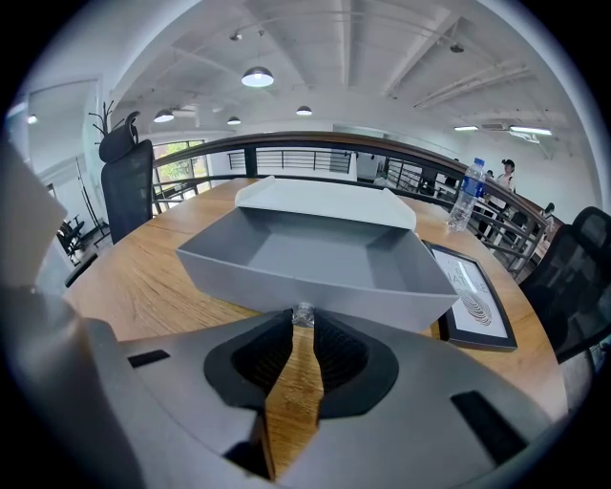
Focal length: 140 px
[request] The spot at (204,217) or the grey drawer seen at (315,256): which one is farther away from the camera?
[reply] It would be the spot at (204,217).
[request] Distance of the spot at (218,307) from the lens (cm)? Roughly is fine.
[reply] Somewhere near 13 centimetres.
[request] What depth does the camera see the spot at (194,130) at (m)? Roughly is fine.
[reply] 3.47 metres.
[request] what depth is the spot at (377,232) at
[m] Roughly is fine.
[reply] Roughly 0.20 metres from the viewpoint.
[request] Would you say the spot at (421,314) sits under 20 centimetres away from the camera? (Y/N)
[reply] Y
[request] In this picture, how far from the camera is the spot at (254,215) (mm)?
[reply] Estimated at 208 millimetres.
